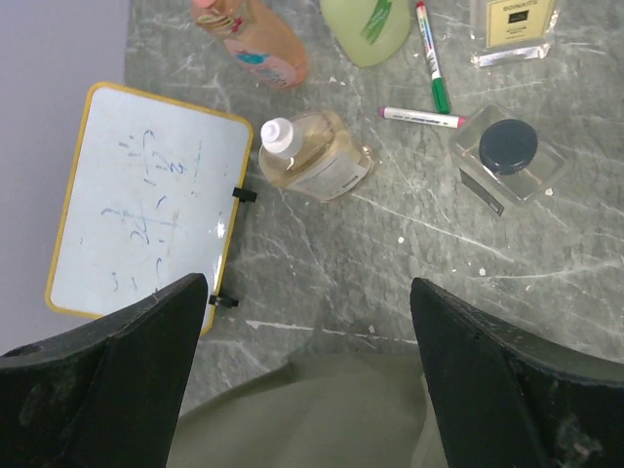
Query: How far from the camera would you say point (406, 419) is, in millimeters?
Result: Approximately 275 mm
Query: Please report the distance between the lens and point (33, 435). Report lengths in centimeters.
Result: Approximately 6.3 cm
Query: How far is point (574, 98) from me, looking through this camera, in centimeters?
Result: Approximately 38.9 cm
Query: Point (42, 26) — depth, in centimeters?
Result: Approximately 53.3 cm
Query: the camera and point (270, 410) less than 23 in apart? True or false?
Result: True
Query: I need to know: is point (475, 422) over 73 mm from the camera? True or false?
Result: True
